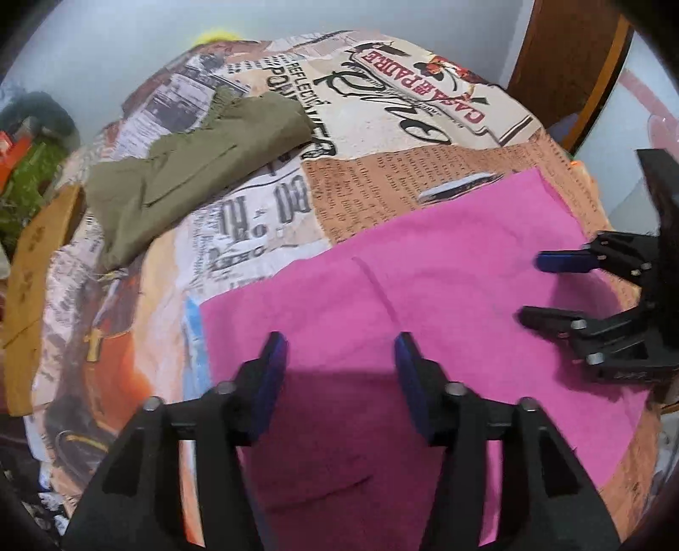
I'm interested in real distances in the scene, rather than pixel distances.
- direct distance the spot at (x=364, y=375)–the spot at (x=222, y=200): 0.198 m
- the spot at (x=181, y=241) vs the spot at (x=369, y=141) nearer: the spot at (x=181, y=241)
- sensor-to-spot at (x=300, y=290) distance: 0.134 m
